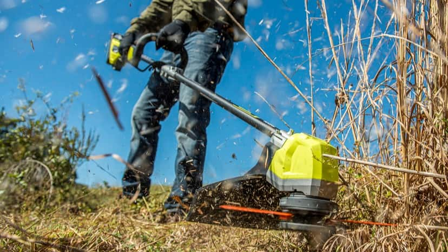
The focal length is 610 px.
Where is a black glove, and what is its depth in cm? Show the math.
Location: (173, 36)
Opposite edges: (156, 49), (186, 23)
Apparent size = √((186 - 156)² + (49 - 23)²) = 40 px
Actual size ≈ 15.5 cm
Distance = focal length × actual size / apparent size = 610 × 15.5 / 40 = 236.4 cm
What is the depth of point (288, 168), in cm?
174.3
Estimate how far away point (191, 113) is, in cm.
249.1
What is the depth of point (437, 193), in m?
1.648
